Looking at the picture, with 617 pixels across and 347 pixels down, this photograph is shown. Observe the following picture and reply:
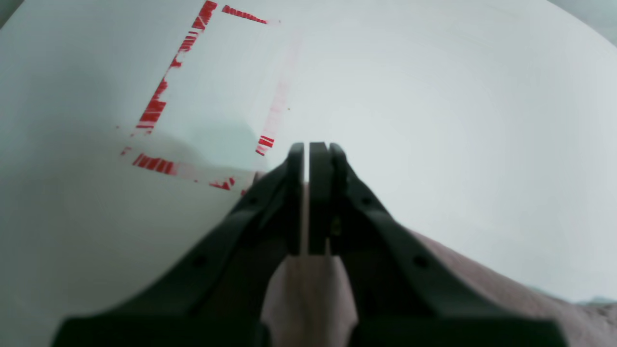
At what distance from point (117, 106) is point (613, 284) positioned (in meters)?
0.348

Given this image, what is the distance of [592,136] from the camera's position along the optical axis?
0.753ft

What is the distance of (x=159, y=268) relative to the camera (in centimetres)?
13.3

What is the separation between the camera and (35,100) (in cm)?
15.7

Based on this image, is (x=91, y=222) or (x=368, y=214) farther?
(x=91, y=222)

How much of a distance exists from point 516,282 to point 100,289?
23.3cm

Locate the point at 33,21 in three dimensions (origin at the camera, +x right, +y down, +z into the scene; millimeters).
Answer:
(-198, -110, 179)

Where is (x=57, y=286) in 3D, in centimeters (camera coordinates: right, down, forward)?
(-12.2, 5.2, 12.3)

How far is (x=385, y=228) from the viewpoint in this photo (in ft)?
0.241

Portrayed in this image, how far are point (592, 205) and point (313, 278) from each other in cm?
22.5

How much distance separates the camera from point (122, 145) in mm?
155

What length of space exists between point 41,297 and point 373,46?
0.893 ft

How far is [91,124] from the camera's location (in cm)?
15.7

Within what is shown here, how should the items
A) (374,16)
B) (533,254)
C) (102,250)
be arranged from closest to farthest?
(102,250), (533,254), (374,16)

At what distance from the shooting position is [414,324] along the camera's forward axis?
41mm

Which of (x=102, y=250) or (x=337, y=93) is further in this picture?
(x=337, y=93)

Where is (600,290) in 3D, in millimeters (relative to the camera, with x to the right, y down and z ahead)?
(190, 76, 169)

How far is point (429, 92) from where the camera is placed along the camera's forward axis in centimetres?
21.9

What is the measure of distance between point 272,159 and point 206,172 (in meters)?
0.041

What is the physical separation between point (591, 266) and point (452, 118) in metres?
0.139

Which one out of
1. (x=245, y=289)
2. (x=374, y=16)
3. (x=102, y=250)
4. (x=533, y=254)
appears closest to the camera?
(x=245, y=289)

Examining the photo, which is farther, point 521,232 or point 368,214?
point 521,232

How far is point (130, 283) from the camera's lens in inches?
5.06
